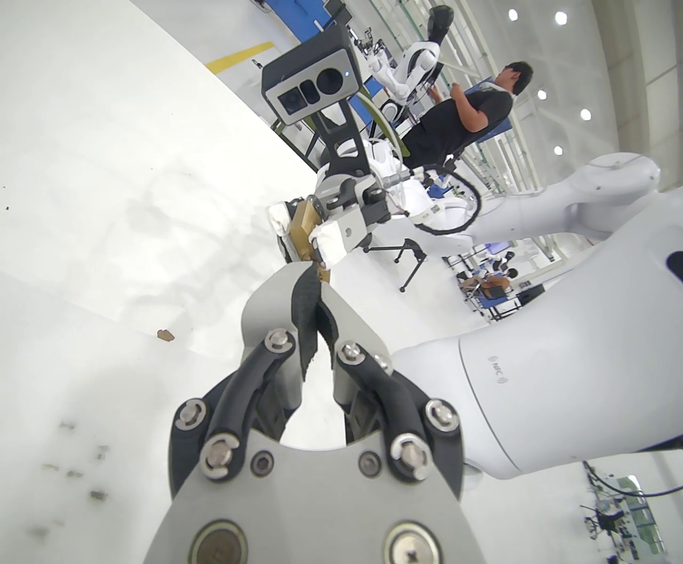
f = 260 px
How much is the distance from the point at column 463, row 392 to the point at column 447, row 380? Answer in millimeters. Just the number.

27

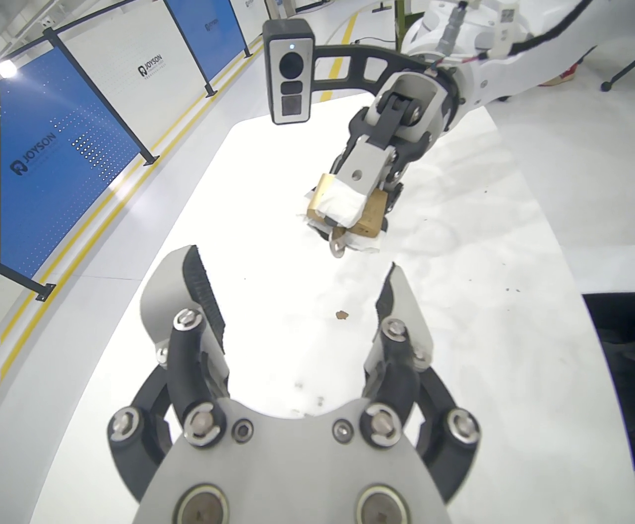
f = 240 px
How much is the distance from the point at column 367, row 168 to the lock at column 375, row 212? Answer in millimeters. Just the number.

26

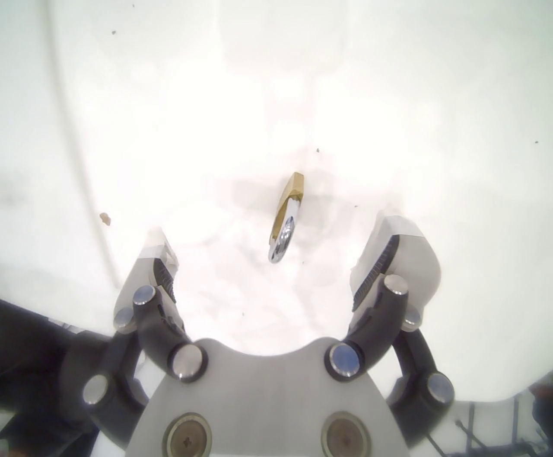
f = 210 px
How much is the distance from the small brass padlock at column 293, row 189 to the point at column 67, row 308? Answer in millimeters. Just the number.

395

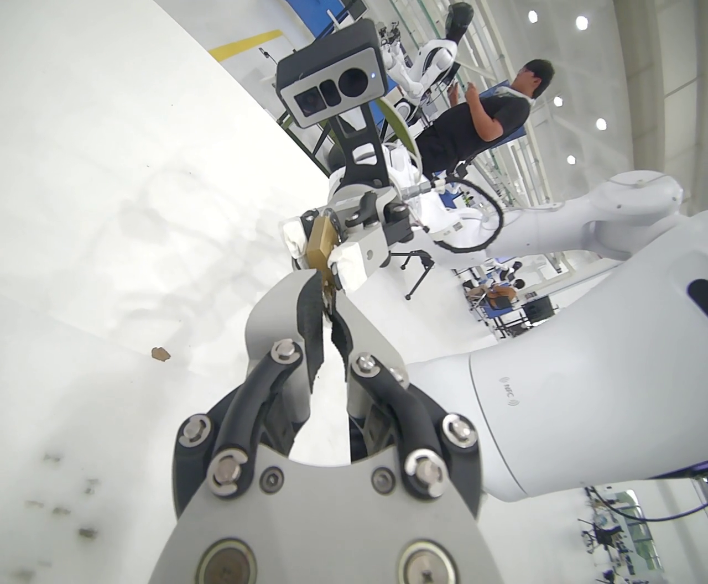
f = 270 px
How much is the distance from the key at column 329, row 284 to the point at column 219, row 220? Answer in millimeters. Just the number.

250

